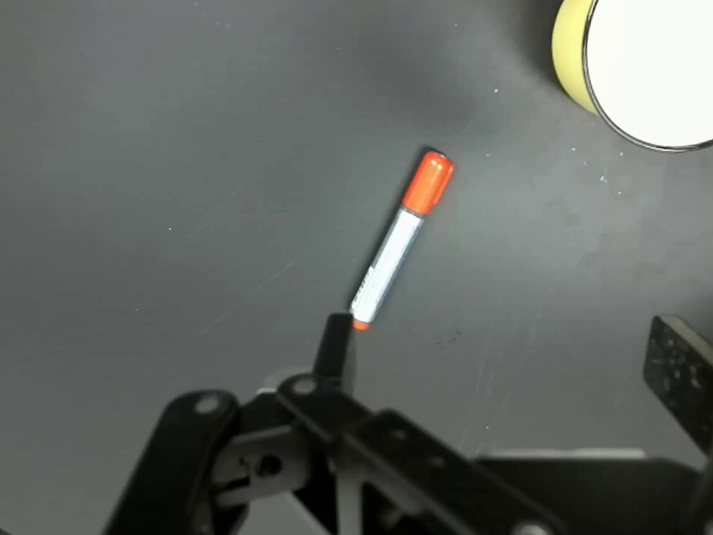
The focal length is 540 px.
**How far into the scene is point (287, 394), counting from the camera?**
11.3 cm

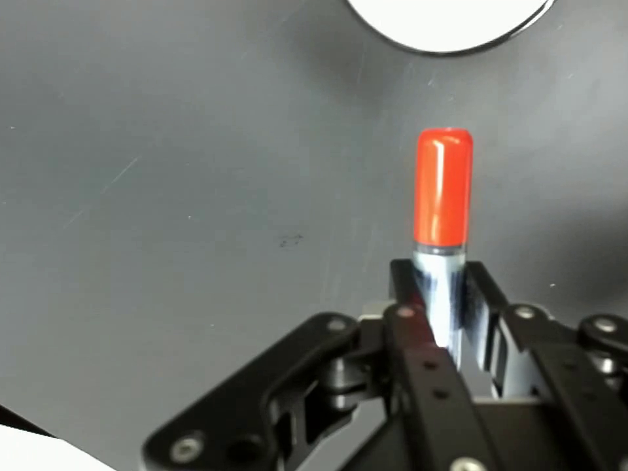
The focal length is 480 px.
**How far into the scene is point (264, 241), counting from the camera?**
36.7 cm

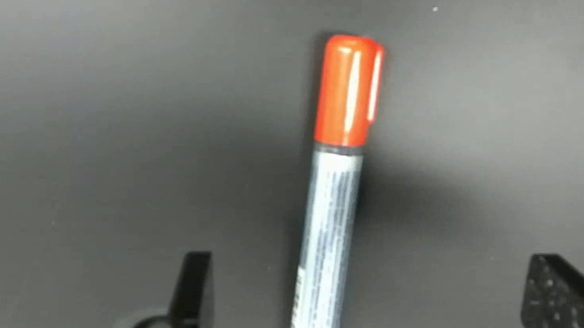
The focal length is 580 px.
**How far into the scene is point (330, 281), counting from the camera?**
21.9 cm

